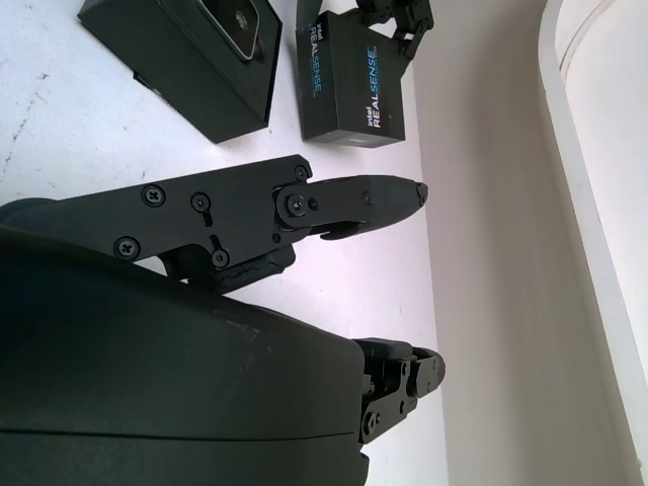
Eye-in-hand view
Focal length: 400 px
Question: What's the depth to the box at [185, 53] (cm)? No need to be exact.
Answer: I'd say 17 centimeters.

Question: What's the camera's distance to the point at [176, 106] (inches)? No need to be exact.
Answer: 8 inches, roughly.

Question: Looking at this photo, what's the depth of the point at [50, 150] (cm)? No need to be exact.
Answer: Approximately 15 centimeters.

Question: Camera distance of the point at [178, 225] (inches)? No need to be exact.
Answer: About 3 inches.

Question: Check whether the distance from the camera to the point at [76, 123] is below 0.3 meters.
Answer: yep

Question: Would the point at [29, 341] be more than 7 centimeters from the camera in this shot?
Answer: nope

